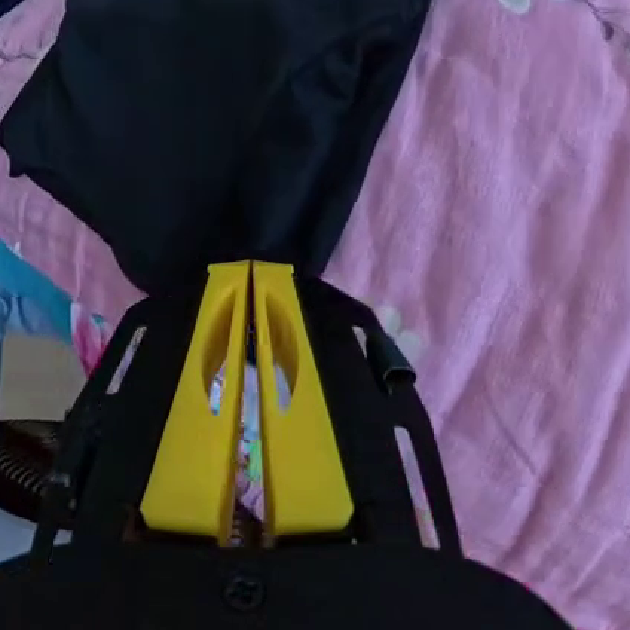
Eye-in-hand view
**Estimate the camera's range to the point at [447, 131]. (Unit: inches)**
Somewhere near 8.6 in.

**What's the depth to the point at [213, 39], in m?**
Close to 0.257 m.

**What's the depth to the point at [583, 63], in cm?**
Looks like 19.1 cm.

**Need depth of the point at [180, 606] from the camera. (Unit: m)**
0.045 m.

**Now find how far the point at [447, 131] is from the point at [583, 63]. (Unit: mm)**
Looks like 97 mm.

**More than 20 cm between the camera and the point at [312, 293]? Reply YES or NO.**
NO.

